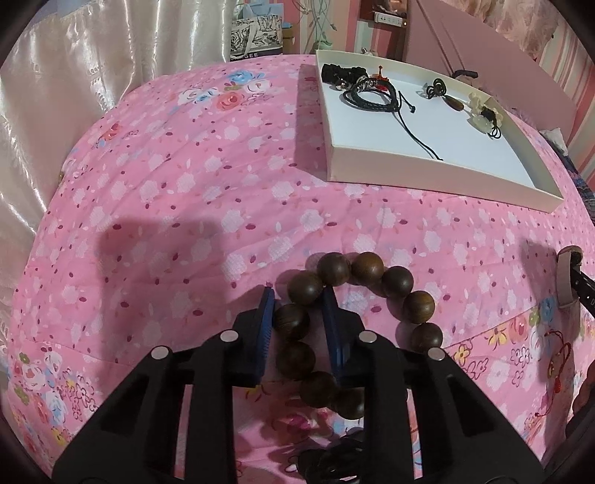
I'd like to know the distance between the point at (475, 180) and the point at (360, 182). [centimeters]
Answer:
10.3 cm
The point at (360, 182) vs the point at (376, 114): is the first one farther from the camera? (yes/no)
Answer:
No
If I drew a straight line from the point at (349, 380) to the point at (201, 146), how long would it be, in centimeters?
Answer:
19.4 cm
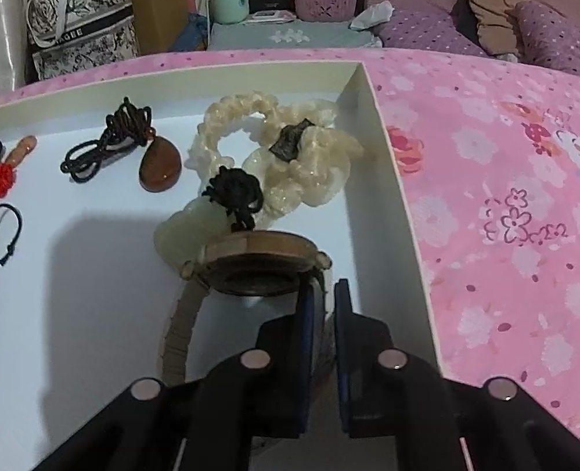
I'd like to know the distance between the point at (352, 87) and the point at (250, 15). [centimeters]
Answer:
95.5 cm
The point at (306, 12) vs the point at (25, 178): is the first one farther from the camera? (yes/no)
Answer:
Yes
If I drew a straight line from the point at (124, 141) to the point at (25, 178), how long would it be, in centimeters?
Answer:
8.4 cm
